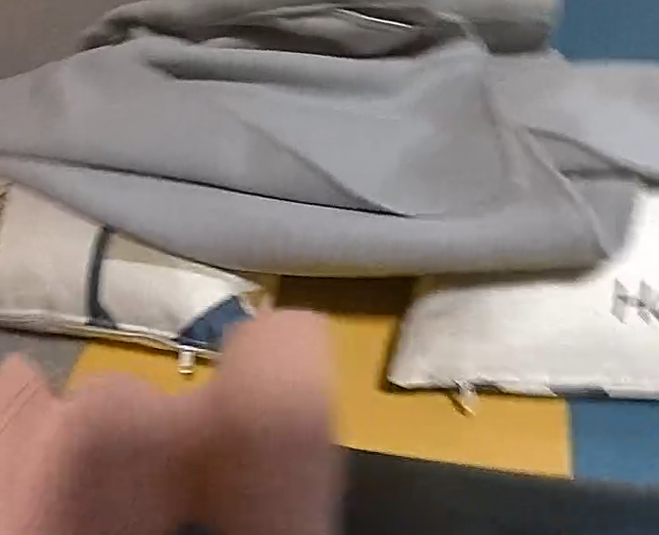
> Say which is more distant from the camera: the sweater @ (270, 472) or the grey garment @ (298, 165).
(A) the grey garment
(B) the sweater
A
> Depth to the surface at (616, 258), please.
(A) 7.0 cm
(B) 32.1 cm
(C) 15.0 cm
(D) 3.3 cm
B
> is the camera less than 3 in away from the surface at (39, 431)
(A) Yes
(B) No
B
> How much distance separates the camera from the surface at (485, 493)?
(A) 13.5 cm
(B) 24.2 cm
A
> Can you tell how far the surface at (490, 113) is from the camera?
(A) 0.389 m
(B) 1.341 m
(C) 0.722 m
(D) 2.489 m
A
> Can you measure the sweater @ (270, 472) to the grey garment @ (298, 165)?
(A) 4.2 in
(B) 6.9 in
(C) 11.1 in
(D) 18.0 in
C
